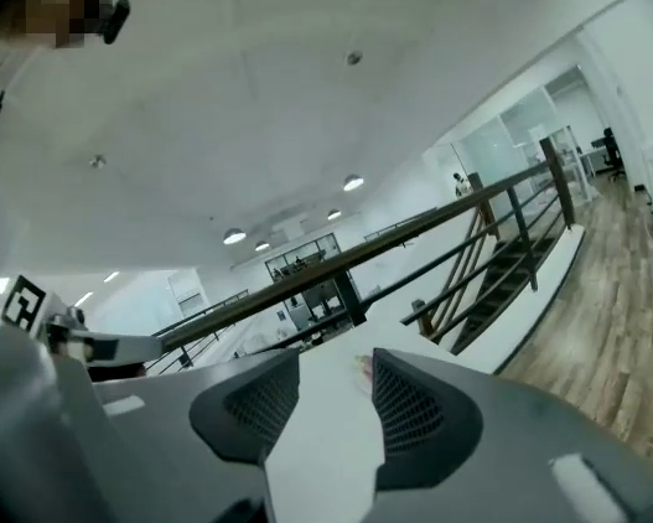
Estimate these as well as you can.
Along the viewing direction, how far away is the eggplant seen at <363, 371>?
40.3 cm

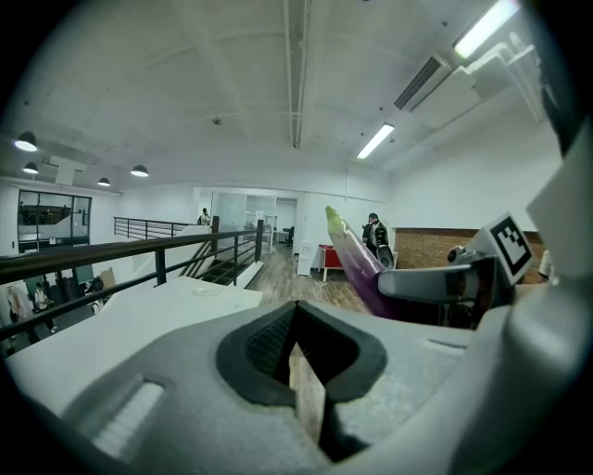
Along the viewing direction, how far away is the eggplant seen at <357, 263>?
14.0 cm

